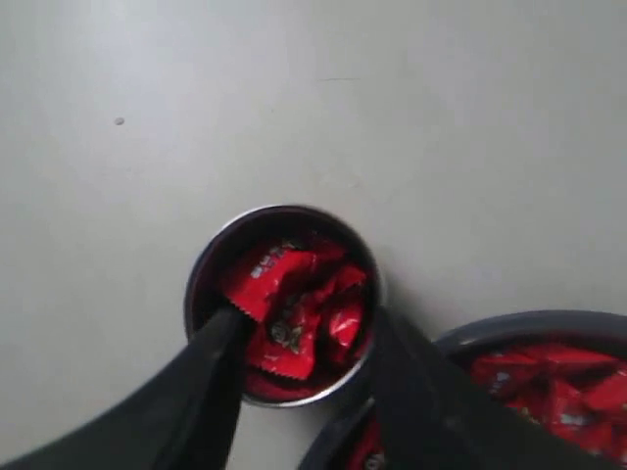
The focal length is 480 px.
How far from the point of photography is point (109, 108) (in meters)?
0.26

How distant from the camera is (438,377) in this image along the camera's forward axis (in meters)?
0.09

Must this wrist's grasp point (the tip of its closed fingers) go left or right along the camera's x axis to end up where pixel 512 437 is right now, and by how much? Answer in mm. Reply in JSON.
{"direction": "right", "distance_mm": 28}

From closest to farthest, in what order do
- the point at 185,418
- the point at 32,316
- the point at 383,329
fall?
the point at 185,418
the point at 383,329
the point at 32,316

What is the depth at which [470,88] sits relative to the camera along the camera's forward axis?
0.789 feet

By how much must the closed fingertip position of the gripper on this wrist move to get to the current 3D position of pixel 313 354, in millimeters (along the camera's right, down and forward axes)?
(1, 21, 62)

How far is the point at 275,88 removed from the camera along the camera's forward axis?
25.2 cm

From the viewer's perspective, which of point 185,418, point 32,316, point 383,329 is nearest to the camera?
point 185,418

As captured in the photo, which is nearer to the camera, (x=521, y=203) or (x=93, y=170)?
(x=521, y=203)

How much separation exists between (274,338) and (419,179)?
10.7 cm

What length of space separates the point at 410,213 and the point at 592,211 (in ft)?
0.27

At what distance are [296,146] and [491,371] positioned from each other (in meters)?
0.14

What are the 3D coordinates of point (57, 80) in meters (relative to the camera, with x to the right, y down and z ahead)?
(-0.139, -0.073, 0.265)

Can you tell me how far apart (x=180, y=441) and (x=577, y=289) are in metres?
0.21

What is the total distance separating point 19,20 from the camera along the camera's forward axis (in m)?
0.27

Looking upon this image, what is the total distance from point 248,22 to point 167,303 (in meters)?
0.15

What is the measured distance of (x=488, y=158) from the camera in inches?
9.27

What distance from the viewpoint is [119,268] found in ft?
0.81

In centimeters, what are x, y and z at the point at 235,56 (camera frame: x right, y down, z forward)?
(-4.0, -8.4, 25.6)

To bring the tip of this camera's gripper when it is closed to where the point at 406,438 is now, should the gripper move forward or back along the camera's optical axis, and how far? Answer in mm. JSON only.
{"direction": "back", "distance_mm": 30}

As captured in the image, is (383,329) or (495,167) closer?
(383,329)

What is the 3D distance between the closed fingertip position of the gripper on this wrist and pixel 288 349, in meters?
0.07

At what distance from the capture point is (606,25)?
236 mm

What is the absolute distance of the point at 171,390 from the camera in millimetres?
79

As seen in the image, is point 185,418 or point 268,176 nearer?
point 185,418

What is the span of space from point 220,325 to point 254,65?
183 mm

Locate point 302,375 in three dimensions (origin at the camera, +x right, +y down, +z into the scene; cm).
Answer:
(-0.4, 5.8, 17.6)
